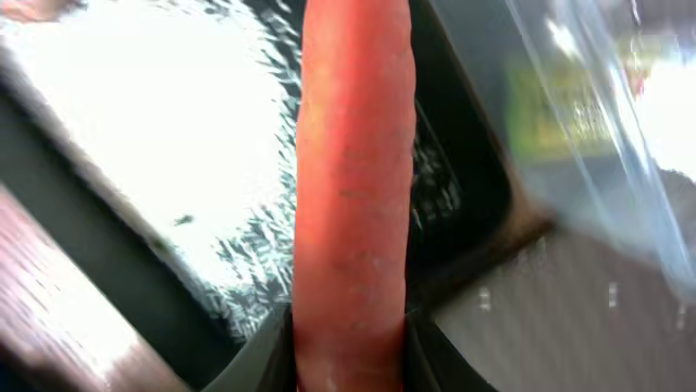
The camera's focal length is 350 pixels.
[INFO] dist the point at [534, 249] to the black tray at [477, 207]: 5 centimetres
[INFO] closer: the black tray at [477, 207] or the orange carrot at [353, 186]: The orange carrot
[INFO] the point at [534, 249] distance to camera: 23 centimetres
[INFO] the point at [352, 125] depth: 7 centimetres
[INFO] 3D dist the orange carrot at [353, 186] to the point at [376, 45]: 3 centimetres
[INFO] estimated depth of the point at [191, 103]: 18 centimetres
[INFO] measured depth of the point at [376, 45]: 7 centimetres
